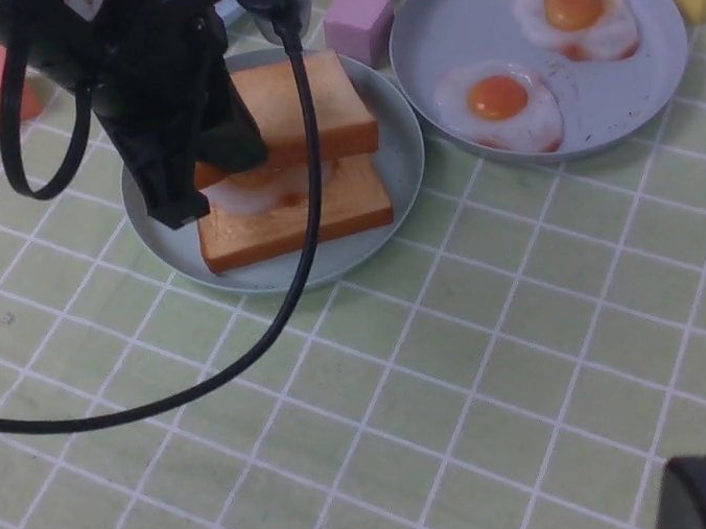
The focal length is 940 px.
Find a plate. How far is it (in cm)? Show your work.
Pixel: (454, 27)
Endpoints: (400, 84), (679, 14)
Size in the image = √((679 - 400)² + (84 - 14)²) = 288 px
Actual size ≈ 18.4 cm
Distance = focal length · actual size / size in the image = 940 · 18.4 / 288 = 60.1 cm
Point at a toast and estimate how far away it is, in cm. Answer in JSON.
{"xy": [245, 241], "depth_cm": 55.4}
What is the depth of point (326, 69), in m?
0.573
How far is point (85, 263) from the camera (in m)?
0.585
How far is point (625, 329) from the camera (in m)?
0.522
